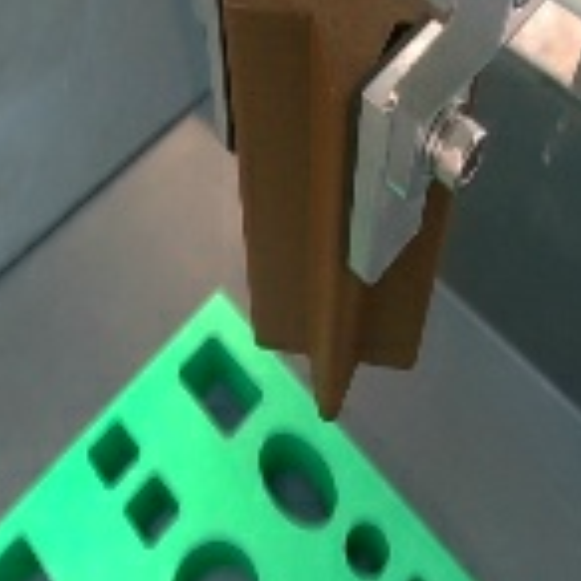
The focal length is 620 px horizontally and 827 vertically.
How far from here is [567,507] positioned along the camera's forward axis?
42.6 cm

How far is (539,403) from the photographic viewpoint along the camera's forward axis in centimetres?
46.0

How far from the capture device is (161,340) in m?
0.479

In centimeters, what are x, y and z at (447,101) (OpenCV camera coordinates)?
(2.7, -2.4, 10.8)

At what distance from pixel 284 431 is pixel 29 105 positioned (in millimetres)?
299

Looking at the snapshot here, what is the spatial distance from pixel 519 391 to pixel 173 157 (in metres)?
0.328

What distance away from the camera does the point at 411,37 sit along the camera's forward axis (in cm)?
12.2

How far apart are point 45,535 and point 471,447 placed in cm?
28.8

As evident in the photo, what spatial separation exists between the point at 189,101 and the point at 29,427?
0.268 meters

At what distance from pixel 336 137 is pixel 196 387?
33.9 centimetres

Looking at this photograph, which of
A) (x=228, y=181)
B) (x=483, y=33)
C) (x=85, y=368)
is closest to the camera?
(x=483, y=33)

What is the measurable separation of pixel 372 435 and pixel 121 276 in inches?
8.77

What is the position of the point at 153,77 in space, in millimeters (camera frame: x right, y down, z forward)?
(-124, -145, 563)

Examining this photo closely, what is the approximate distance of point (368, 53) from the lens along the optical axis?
0.394 feet

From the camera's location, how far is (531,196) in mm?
412

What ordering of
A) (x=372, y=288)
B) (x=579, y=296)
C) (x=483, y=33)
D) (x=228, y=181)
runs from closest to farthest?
(x=483, y=33)
(x=372, y=288)
(x=579, y=296)
(x=228, y=181)

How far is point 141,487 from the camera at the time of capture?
379mm

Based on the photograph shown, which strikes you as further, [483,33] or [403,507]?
[403,507]

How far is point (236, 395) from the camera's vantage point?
453 mm

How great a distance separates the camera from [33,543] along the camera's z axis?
14.22 inches

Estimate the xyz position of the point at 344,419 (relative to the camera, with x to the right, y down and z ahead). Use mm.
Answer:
(39, 71, 452)

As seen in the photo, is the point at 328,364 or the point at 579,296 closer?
the point at 328,364

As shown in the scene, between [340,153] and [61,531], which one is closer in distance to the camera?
[340,153]
